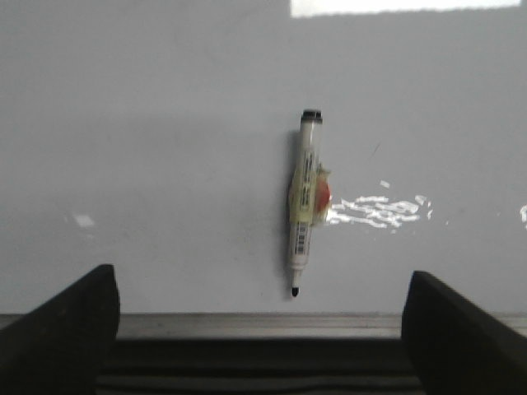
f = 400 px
For alignment with the white marker near (302, 191), is a left correction of the hand required? Yes or no? no
With 7 cm more along my pointing direction, would I still be short of the white marker near (302, 191)? Yes or no? yes
